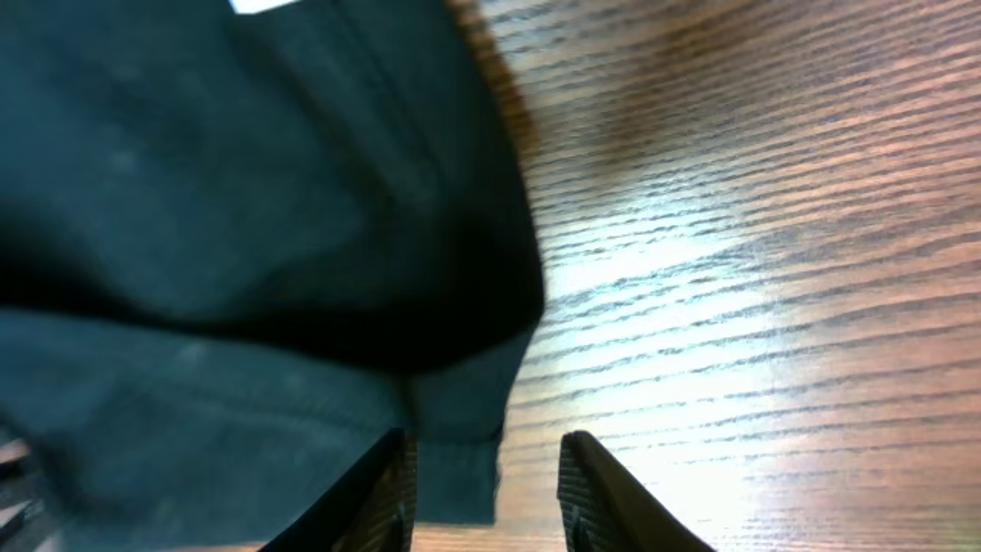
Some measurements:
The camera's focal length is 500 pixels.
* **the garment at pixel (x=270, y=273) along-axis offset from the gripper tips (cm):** 5.9
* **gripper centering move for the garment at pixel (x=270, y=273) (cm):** 6.3 left, 1.1 up
